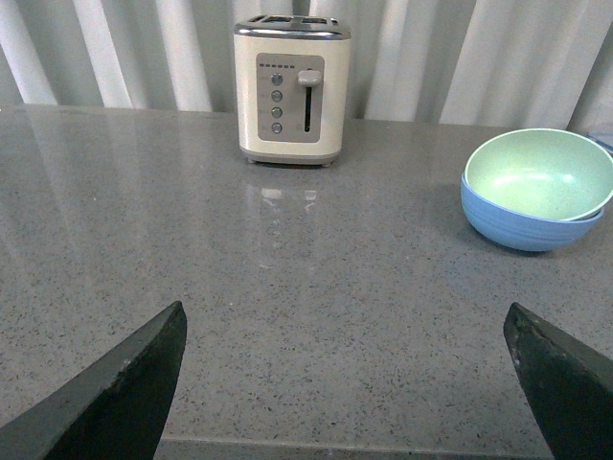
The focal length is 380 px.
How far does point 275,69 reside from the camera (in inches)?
18.49

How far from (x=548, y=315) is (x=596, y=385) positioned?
0.927 ft

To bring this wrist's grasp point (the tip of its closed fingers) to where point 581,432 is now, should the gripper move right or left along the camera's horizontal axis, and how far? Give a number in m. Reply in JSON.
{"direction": "right", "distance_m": 0.047}

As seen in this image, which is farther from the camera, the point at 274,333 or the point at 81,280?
the point at 81,280

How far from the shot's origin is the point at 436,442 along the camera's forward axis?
22.0 cm

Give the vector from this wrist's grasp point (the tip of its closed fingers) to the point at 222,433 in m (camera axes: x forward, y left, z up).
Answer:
(0.119, 0.057, -0.093)

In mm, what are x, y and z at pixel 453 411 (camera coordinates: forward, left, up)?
(236, -92, -110)

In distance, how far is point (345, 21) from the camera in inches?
27.27

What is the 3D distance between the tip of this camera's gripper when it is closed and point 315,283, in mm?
239

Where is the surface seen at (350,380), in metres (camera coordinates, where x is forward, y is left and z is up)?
(0.254, -0.029, -0.097)

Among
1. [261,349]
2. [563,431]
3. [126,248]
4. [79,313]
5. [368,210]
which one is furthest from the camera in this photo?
[368,210]

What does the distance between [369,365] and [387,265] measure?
0.399 feet

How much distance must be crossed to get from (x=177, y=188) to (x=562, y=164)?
0.451m

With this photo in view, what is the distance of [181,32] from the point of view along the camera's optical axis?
2.325ft

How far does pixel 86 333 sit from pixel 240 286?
0.121m

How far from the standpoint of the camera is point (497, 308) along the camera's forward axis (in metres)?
0.319

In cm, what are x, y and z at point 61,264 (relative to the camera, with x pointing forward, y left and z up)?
(35.2, 22.7, -2.6)

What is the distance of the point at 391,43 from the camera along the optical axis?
2.280 ft

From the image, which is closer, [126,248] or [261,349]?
[261,349]

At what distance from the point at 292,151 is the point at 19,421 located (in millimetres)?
488

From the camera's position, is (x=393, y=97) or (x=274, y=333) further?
(x=393, y=97)

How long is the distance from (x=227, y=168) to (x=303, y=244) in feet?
0.746

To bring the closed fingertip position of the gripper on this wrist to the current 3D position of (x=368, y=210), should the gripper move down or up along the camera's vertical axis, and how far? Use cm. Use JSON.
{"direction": "up", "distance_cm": 5.2}

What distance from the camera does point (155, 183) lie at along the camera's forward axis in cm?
50.5

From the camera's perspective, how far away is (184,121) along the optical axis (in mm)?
749

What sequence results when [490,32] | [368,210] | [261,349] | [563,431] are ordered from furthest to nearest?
[490,32]
[368,210]
[261,349]
[563,431]

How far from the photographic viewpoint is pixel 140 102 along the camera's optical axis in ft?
2.624
